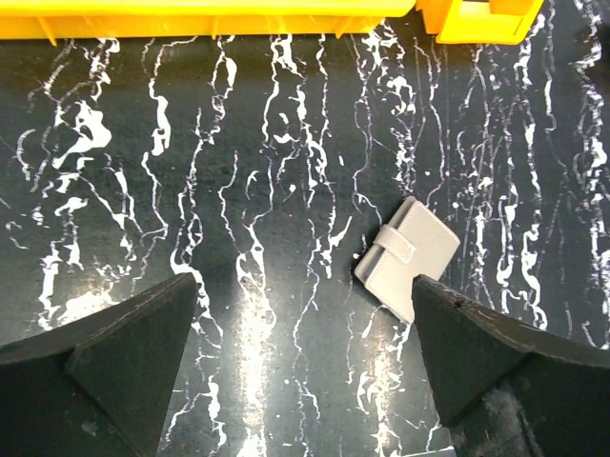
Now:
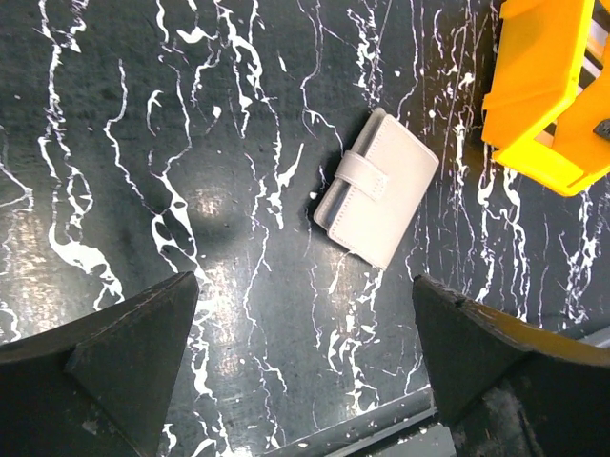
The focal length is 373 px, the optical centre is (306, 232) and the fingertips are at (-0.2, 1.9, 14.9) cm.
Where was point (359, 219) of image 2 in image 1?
[391, 277]
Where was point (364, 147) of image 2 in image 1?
[398, 222]
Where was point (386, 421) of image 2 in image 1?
out of view
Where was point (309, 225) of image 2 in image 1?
[351, 278]
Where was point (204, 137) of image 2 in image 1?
[281, 204]
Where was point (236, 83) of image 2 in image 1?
[308, 170]
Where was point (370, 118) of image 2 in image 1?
[403, 203]
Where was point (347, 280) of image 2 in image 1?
[378, 329]
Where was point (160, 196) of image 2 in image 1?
[246, 241]
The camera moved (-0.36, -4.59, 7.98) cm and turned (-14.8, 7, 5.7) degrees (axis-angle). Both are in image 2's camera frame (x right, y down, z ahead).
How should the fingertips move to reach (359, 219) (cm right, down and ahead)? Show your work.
Match in image 1: (391, 277)
Lens distortion: small
With the camera's turn undone = (391, 277) rotated by (14.8, -7, -5.7) degrees = (343, 174)
Shift in y = 174 − 219 = -45 px
Pixels from centre = 174 − 232 = -58 px
Depth = (focal length × move down − pixels from centre × move ahead) ÷ shift = (373 × (-4.59) − (-58) × 7.98) ÷ (-45) = (-1712.07 − (-462.84)) ÷ (-45) = -1249.23 ÷ (-45) = 27.8 cm
Right of the camera = (x − centre x) × depth ÷ focal length = (359 − 306) × 27.8 ÷ 373 = 4.0 cm
Down from the camera = (y − centre y) × depth ÷ focal length = (219 − 232) × 27.8 ÷ 373 = -1.0 cm
From the fingertips = (right, down, depth) − fingertips = (4.0, -1.0, 27.8) − (-0.2, 1.9, 14.9) = (4.2, -2.9, 12.9) cm
If I closed now, would that point be between the fingertips? no
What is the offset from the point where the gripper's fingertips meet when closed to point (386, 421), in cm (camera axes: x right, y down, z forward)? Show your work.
Match in image 1: out of view, so can't triangulate
Depth by eye ≈ 34.0 cm
Right of the camera ≈ 7.4 cm
Down from the camera ≈ 17.5 cm
From the fingertips = (right, down, depth) − fingertips = (7.4, 17.5, 34.0) − (-0.2, 1.9, 14.9) = (7.6, 15.6, 19.1) cm
If I closed now, would that point be between the fingertips? no
